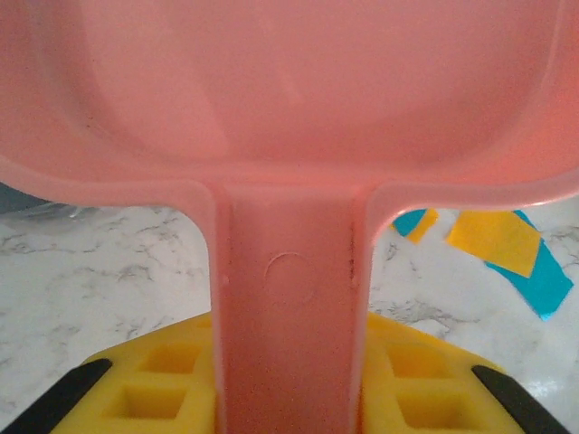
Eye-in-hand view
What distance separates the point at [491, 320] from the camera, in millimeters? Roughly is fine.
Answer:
251
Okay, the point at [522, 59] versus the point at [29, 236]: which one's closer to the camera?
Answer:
point at [522, 59]
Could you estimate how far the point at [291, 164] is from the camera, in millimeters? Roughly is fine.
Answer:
90
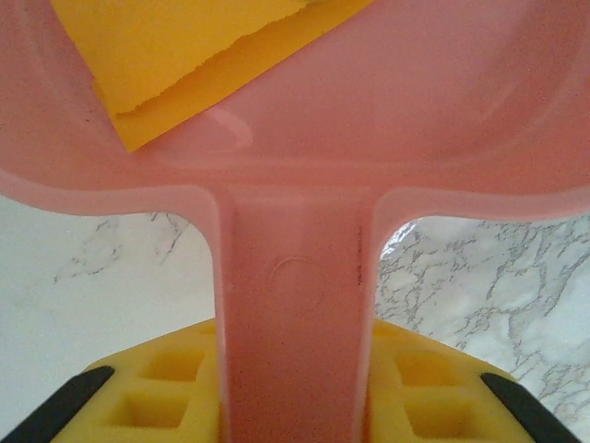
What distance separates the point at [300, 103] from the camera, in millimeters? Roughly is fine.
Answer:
87
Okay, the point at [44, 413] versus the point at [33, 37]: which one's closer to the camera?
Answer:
point at [44, 413]
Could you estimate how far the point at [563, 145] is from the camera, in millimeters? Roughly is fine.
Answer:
68
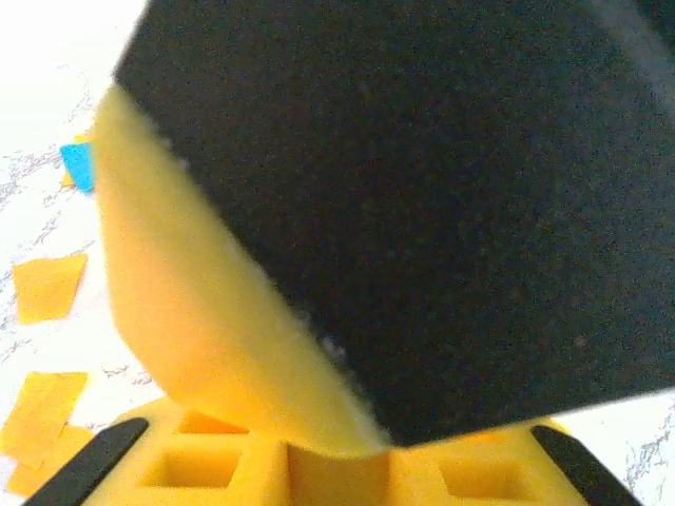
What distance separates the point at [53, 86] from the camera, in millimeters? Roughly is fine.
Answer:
408
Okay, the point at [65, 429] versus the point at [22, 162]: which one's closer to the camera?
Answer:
point at [65, 429]
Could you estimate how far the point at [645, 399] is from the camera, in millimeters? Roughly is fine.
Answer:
252
